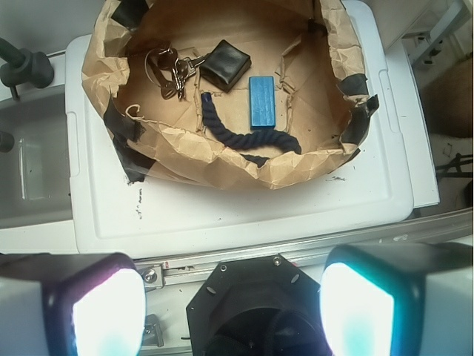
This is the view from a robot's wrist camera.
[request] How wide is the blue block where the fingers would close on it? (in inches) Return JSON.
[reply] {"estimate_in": 1}
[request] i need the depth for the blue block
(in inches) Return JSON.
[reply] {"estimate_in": 11}
